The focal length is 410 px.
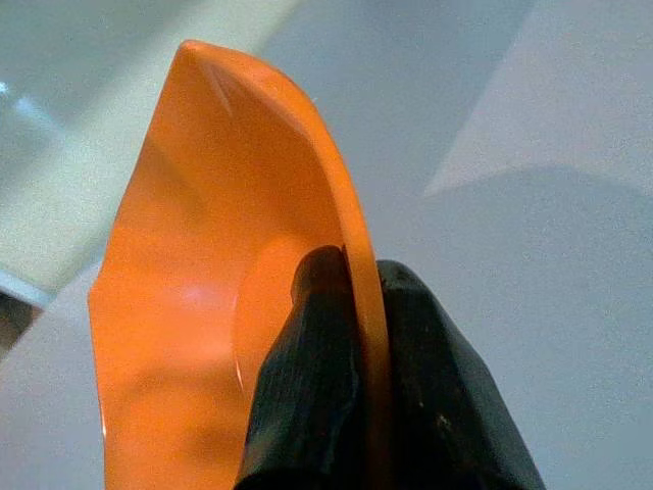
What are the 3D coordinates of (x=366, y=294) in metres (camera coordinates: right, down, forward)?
(0.007, 0.009, 0.069)

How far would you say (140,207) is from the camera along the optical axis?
0.645ft

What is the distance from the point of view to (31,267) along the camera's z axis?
400 mm

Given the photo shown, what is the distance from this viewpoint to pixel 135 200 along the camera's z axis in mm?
195

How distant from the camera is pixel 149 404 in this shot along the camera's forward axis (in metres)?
0.199

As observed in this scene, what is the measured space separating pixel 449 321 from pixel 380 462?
0.025 m

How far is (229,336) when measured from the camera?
0.626ft

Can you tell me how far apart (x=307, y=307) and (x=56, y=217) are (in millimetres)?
427

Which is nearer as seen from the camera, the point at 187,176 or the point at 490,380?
the point at 490,380

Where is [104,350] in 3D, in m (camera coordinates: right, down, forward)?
(-0.114, 0.057, 0.212)

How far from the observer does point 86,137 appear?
0.404 m

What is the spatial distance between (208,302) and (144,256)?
4.2 cm

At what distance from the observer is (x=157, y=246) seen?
0.664 ft

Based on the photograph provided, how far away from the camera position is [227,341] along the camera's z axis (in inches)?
7.53

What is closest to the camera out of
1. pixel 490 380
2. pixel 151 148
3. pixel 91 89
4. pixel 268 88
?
pixel 490 380

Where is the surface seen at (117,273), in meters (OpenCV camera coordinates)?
(-0.108, 0.017, 0.214)

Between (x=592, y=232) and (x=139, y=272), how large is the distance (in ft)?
0.669

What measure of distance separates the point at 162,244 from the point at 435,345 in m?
0.169

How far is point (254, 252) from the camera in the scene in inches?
6.72

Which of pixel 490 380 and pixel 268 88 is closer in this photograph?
pixel 490 380

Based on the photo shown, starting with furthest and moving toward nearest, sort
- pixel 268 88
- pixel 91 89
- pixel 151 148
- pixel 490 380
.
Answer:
pixel 91 89 > pixel 151 148 > pixel 268 88 > pixel 490 380

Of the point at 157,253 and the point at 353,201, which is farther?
the point at 157,253
